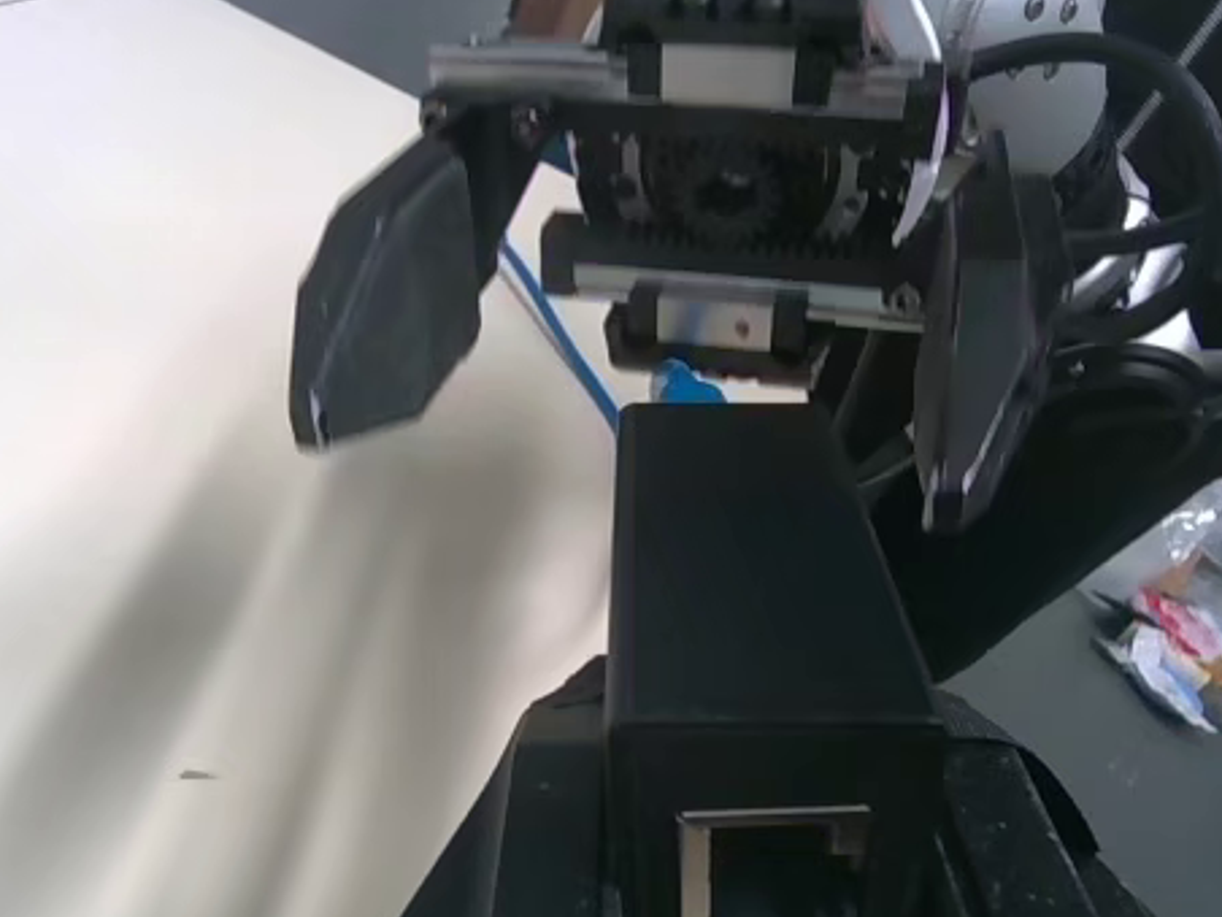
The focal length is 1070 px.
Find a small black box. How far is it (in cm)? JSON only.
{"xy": [777, 739], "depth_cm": 6.5}
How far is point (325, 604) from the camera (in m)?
0.26
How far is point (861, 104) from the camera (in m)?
0.15
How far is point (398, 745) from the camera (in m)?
0.24
